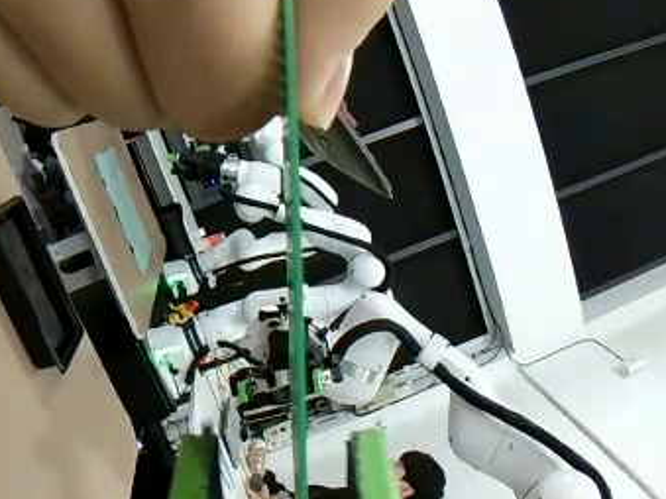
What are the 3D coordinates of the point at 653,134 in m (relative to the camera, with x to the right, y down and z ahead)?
(2.523, -0.916, 5.188)

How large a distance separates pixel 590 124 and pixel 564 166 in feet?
1.233

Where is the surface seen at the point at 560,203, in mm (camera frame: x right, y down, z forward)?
(1714, -354, 5172)

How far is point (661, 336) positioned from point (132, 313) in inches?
165.26

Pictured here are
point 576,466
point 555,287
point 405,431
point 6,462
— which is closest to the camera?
point 6,462

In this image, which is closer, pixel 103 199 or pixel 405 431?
pixel 103 199

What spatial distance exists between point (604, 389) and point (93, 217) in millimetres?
3784

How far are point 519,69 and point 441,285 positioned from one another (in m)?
1.674

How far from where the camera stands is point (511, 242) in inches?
196.81

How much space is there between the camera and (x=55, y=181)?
1.987 m

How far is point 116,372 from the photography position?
1822 millimetres

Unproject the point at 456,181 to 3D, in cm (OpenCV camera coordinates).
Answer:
(86.6, -47.5, 492.0)

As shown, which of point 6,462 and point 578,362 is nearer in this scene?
point 6,462

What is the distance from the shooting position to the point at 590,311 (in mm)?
5344

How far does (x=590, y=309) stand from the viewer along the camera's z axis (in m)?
5.345

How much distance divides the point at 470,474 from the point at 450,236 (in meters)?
1.729

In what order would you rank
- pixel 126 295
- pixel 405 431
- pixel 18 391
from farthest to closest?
pixel 405 431, pixel 126 295, pixel 18 391

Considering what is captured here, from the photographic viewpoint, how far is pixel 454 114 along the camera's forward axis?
470.1 cm

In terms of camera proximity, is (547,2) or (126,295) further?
(547,2)

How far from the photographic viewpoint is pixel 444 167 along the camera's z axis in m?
4.961

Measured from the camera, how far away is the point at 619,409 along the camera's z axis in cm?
420.6

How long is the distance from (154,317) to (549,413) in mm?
3170

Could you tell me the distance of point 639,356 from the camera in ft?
15.301
